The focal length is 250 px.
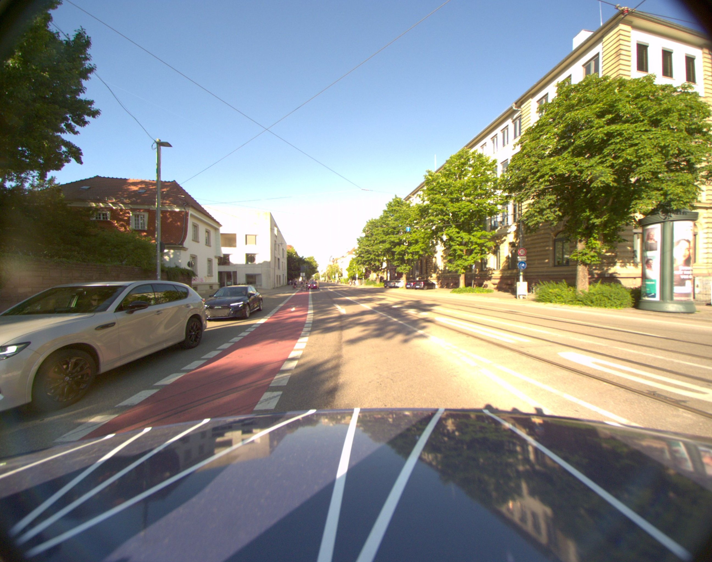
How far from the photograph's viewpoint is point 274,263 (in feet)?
155

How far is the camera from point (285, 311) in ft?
45.1

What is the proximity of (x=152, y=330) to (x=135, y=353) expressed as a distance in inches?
20.5

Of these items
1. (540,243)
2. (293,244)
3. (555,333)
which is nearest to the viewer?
(555,333)

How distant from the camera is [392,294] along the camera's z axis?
27.0 meters

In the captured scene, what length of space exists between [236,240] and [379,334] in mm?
43052

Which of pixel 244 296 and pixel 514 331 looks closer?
pixel 514 331

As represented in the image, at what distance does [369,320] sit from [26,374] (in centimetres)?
863

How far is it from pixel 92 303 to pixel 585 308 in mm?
19412

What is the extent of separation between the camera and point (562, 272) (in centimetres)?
2091

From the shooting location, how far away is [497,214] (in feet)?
84.6

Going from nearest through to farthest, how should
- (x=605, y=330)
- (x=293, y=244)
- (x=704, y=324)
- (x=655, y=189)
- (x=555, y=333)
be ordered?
(x=555, y=333) < (x=605, y=330) < (x=704, y=324) < (x=655, y=189) < (x=293, y=244)

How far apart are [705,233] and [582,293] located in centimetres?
1529

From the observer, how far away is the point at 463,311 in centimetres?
1251

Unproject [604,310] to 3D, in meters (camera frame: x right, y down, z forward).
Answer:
(12.48, 1.33, 12.64)

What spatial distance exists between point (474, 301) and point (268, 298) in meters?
17.9

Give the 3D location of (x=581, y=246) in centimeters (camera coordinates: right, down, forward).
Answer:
(1288, -217, 1439)

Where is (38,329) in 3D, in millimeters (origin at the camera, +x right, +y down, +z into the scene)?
(-4446, 631, 3481)

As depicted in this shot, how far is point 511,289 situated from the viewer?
27.0 metres

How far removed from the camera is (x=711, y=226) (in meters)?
18.7

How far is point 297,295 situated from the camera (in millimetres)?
26545

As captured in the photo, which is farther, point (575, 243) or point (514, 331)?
point (575, 243)

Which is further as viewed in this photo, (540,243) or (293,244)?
(293,244)
